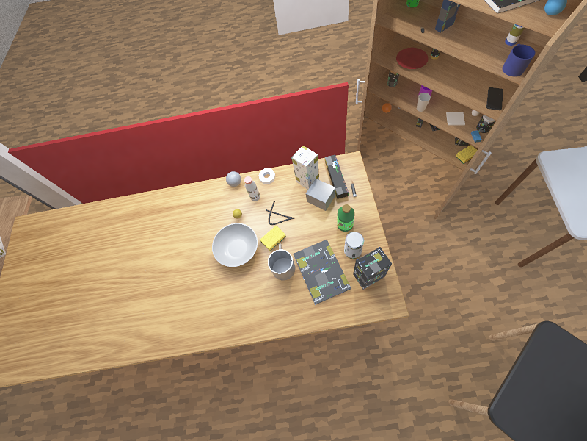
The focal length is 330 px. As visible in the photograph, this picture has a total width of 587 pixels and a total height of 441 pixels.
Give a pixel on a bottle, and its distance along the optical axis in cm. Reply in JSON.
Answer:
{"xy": [345, 217], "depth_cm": 120.6}

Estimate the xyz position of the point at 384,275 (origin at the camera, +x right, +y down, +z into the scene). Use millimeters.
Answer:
(328, 201, 1181)

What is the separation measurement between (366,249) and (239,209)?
0.54 m

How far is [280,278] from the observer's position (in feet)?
4.04

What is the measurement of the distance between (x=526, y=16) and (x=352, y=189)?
945 mm

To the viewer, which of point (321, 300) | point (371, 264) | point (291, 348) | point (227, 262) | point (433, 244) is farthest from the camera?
point (433, 244)

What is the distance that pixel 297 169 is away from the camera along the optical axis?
131.2 cm

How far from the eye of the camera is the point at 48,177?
1.75 meters

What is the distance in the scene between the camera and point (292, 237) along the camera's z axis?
4.323ft

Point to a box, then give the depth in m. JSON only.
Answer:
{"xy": [321, 194], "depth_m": 1.306}

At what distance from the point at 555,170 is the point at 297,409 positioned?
1.64 m

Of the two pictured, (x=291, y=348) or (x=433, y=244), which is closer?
(x=291, y=348)

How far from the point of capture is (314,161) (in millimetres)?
1267

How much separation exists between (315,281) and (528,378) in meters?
0.82

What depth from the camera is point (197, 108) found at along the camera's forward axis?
2.51 m

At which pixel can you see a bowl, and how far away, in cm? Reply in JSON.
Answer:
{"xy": [235, 245], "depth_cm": 132.7}

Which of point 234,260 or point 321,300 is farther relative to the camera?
point 234,260

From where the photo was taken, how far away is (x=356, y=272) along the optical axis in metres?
1.16

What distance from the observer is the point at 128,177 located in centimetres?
185.4

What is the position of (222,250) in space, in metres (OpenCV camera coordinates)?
(-0.286, 0.120, 1.315)
